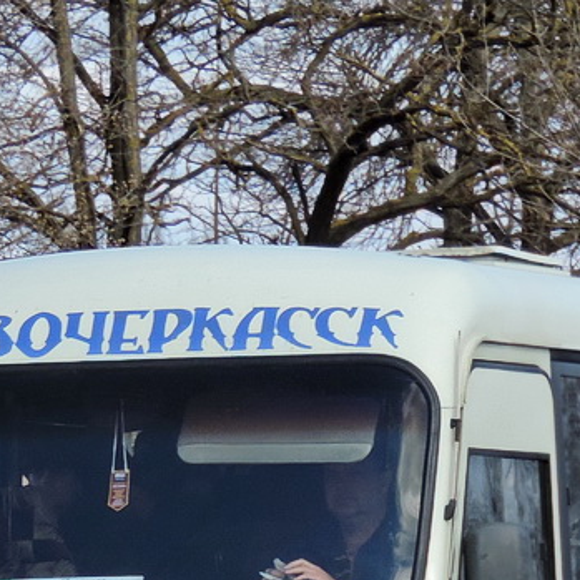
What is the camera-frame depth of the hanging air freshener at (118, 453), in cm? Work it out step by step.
Edge pixels: (123, 409), (114, 511)
Physical size across the view ≈ 32.1 cm
Size in the image = √((123 − 114)² + (511 − 409)²) = 102 px
Focal length ≈ 5540 px
Distance = focal length × physical size ÷ size in the image = 5540 × 32.1 ÷ 102 = 1743.5 cm
